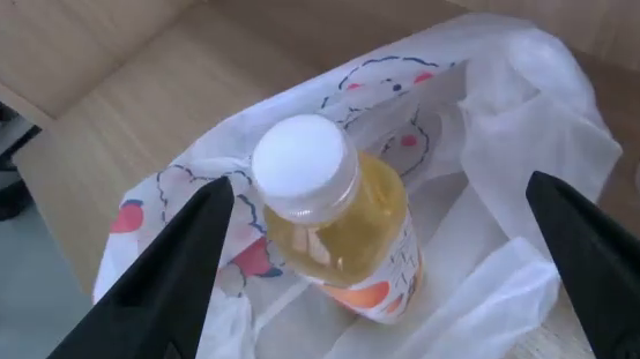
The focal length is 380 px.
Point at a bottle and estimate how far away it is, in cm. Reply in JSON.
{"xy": [339, 219], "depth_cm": 14.3}
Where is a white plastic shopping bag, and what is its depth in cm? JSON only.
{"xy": [463, 102], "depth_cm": 27.8}
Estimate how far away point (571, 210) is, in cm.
9.8
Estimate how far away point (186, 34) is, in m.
0.51
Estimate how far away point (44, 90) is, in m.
0.48
